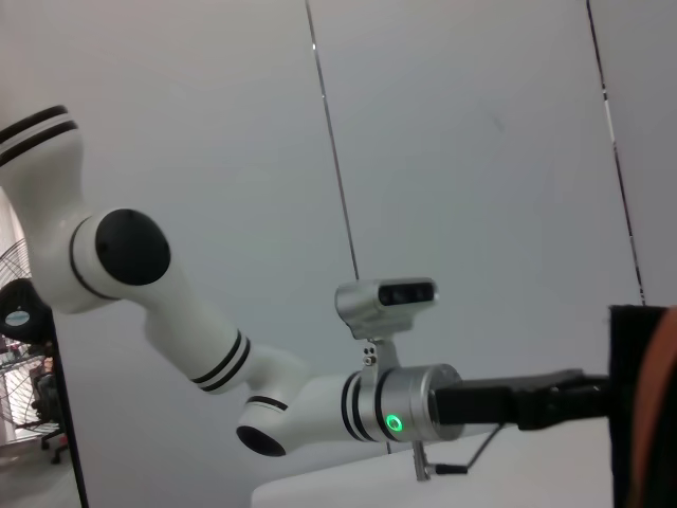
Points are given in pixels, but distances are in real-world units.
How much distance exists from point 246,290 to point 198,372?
305 mm

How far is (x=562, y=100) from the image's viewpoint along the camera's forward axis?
0.840 meters

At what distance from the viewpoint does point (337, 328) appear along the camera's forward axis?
835mm

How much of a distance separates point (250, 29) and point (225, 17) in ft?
0.108

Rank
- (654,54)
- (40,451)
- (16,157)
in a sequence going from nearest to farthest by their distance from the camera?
1. (16,157)
2. (654,54)
3. (40,451)

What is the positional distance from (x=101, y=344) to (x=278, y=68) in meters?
0.418

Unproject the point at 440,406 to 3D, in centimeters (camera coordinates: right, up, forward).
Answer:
(7.0, -11.1, 47.2)

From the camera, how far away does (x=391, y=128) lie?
82.9 centimetres

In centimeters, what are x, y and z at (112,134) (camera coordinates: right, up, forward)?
(-29.1, 15.1, 80.5)

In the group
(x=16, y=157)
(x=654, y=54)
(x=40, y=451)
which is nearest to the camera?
(x=16, y=157)

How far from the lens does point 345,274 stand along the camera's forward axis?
833 mm

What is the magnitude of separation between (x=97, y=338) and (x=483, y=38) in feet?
2.052

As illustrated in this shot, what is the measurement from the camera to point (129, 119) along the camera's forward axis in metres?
0.806

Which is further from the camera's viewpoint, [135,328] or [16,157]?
[135,328]

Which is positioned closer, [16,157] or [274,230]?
[16,157]

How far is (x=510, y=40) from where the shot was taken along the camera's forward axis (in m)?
0.834

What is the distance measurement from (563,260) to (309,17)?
1.498ft

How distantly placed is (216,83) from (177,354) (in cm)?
41.9

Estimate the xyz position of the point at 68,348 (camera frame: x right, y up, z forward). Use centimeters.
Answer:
(-35.1, -11.8, 81.8)

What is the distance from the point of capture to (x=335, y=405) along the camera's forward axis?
51.6 centimetres

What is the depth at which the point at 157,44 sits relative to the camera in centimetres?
80.4

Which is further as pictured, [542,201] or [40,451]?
[40,451]

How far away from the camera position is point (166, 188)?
813mm
